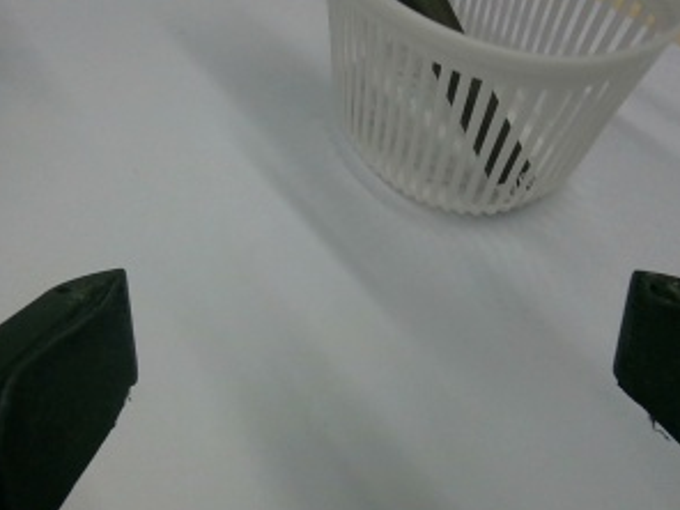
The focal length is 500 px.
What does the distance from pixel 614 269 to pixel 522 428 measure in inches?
3.34

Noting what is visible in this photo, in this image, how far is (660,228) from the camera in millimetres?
230

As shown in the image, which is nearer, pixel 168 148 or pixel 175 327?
pixel 175 327

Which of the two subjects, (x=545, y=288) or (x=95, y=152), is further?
(x=95, y=152)

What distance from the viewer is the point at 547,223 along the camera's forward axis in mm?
232

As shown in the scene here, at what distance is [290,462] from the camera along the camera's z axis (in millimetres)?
181

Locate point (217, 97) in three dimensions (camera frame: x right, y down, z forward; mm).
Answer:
(-69, -88, 277)

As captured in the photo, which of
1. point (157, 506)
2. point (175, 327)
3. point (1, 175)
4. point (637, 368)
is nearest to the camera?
point (637, 368)

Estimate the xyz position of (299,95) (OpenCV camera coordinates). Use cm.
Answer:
(-2.2, -8.9, 27.7)

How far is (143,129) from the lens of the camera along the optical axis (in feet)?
0.871

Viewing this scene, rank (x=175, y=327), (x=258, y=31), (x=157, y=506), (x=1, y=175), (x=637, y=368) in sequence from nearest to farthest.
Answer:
(x=637, y=368) < (x=157, y=506) < (x=175, y=327) < (x=1, y=175) < (x=258, y=31)

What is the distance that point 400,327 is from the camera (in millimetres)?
207

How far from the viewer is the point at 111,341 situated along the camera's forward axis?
0.256ft

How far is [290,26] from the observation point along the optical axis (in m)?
0.309

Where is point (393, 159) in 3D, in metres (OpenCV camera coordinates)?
(0.024, -0.043, 0.226)

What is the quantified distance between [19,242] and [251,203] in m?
0.109

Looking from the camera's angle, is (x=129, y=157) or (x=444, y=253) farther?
(x=129, y=157)

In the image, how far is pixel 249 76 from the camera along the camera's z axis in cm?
28.6

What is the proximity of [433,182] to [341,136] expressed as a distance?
66mm

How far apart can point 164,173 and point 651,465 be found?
0.794 feet

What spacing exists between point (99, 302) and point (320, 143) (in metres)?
0.197

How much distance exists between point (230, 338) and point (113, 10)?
0.247 m

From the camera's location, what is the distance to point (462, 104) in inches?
6.81
